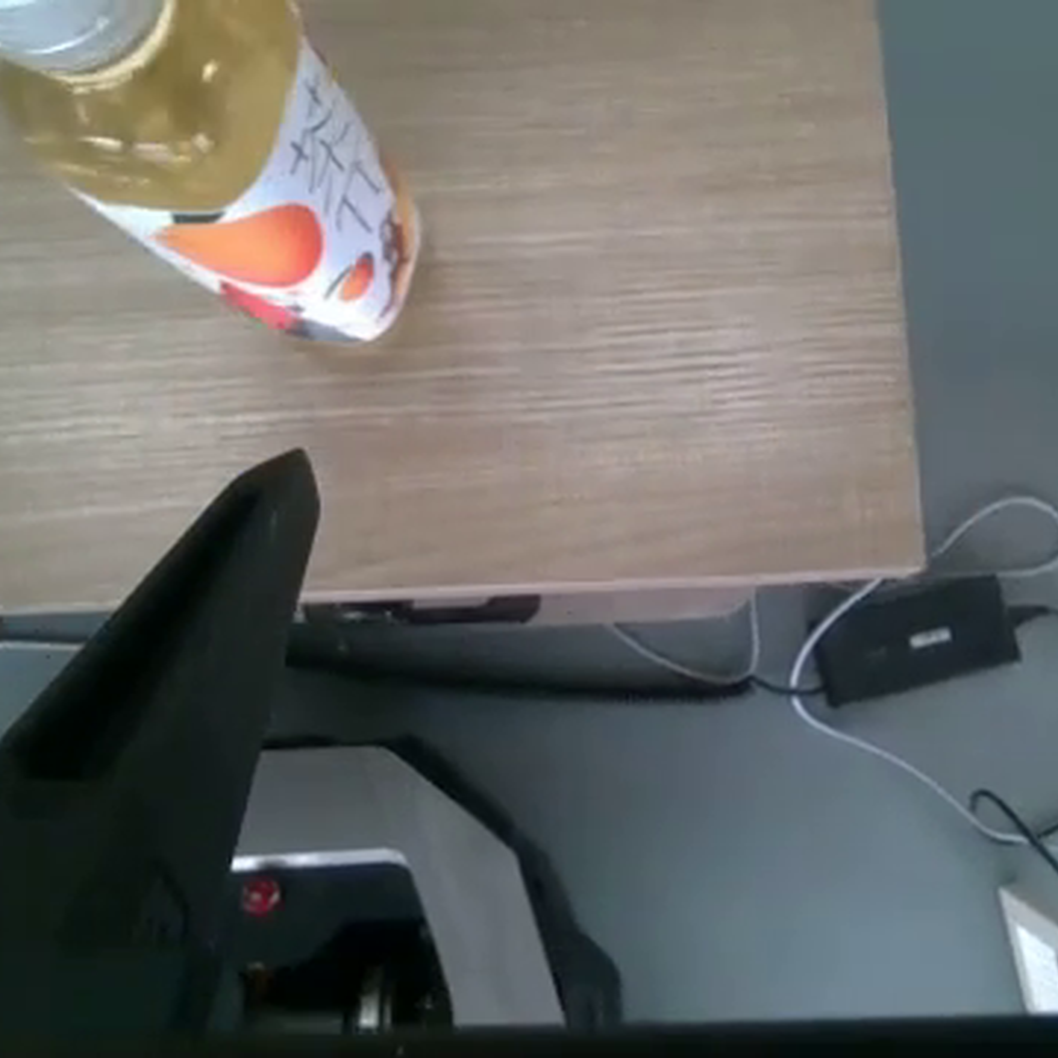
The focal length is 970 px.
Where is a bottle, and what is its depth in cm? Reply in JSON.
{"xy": [174, 101], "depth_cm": 20.6}
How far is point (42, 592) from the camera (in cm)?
34.2
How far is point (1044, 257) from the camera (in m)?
1.103
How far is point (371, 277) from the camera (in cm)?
30.8
